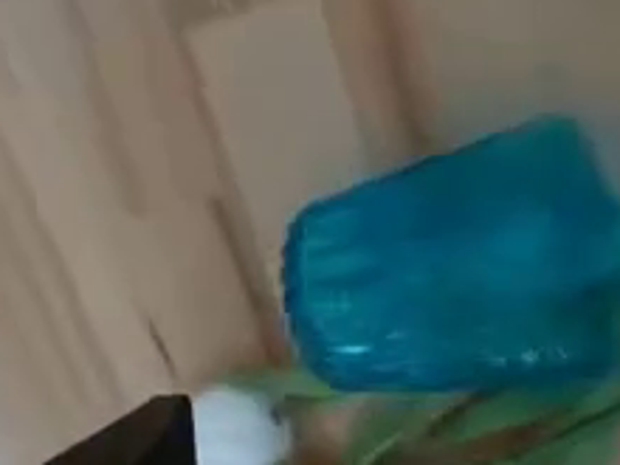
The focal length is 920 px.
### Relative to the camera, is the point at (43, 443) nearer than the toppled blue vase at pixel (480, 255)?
no

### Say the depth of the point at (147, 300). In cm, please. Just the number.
31.2

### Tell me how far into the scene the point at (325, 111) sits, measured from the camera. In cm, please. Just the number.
26.8

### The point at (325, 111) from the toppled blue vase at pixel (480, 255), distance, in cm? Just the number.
6.8

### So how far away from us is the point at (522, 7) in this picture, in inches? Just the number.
9.6

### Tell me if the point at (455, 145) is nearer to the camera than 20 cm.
no

